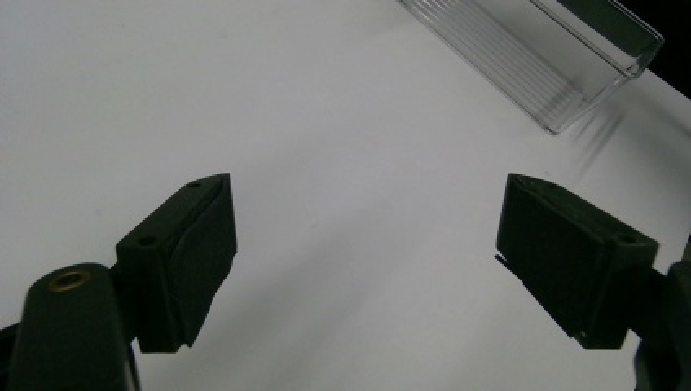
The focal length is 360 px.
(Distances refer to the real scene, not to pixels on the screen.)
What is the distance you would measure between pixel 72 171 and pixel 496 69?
344 millimetres

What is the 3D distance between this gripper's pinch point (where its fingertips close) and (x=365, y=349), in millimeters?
101

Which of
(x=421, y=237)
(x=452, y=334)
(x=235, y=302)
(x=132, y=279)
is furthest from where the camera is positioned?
(x=421, y=237)

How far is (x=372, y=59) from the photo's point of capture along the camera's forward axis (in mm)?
296

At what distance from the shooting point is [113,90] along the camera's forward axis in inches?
8.39

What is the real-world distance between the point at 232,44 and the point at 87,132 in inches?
4.57

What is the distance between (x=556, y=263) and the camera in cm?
8.1

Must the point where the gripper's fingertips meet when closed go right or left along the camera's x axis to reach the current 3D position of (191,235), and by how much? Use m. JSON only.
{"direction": "left", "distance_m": 0.042}

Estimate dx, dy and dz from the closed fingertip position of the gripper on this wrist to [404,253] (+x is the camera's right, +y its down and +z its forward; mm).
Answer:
(27, 28, 104)

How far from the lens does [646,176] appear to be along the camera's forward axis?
1.081ft

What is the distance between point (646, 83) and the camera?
418mm

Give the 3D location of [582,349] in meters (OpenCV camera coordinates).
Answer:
(0.150, 0.097, 0.221)

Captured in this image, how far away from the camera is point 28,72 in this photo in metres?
0.203

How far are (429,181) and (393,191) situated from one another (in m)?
0.031

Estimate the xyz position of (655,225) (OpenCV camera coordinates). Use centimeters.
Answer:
(26.5, 2.6, 30.0)

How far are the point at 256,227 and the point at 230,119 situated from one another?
7.7 cm

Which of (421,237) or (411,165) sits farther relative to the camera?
(411,165)

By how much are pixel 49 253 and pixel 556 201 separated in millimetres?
206

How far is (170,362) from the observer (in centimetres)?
15.7

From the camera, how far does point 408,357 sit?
7.40 inches

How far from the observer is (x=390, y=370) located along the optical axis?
0.599 ft

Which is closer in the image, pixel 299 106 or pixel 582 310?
pixel 582 310

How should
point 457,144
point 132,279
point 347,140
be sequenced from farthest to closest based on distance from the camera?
1. point 457,144
2. point 347,140
3. point 132,279

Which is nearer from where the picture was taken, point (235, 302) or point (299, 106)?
point (235, 302)

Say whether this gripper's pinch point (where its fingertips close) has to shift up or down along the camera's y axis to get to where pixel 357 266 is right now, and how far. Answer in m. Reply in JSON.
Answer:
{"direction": "down", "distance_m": 0.033}

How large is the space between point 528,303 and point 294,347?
0.500ft

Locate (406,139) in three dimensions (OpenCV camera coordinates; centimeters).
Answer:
(4.5, -4.2, 26.3)
